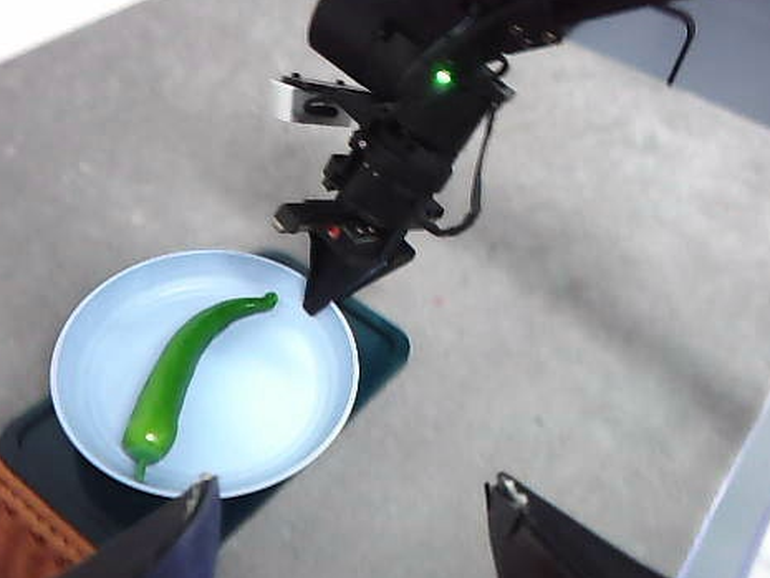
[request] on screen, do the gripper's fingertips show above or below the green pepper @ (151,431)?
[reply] below
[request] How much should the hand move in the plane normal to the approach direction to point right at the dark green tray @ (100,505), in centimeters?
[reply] 16.3 centimeters left, 18.8 centimeters down
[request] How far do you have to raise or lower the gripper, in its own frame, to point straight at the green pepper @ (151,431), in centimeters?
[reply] 14.4 centimeters down
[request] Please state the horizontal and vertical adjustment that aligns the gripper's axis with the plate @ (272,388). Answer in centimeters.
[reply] 6.2 centimeters left, 14.6 centimeters down
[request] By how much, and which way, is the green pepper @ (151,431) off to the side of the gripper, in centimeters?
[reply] 13.0 centimeters left
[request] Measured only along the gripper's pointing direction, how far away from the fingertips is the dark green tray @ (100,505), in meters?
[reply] 0.305 meters
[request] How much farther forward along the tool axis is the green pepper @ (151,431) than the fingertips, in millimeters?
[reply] 321 millimeters
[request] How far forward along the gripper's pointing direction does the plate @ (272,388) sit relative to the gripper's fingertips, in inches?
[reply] 15.5 inches
